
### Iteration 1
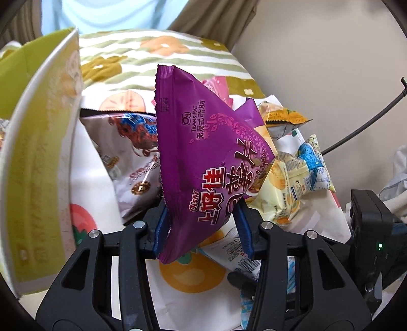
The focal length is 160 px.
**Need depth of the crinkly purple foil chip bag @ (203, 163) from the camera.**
approx. 3.2 inches


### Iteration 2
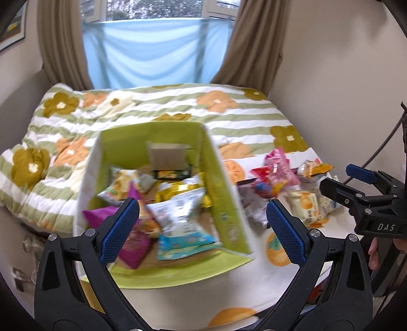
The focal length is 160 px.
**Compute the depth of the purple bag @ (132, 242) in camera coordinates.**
approx. 8.0 inches

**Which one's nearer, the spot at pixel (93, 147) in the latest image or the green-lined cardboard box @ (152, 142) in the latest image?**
the spot at pixel (93, 147) in the latest image

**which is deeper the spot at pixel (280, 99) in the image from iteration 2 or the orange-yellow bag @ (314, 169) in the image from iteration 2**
the spot at pixel (280, 99) in the image from iteration 2

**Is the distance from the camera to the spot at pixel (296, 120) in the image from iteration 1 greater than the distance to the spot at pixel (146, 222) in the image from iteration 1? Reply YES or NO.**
YES

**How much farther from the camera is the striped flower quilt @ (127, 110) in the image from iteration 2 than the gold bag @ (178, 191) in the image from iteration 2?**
approx. 21.8 inches

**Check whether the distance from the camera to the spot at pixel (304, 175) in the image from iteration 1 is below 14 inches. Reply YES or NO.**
YES

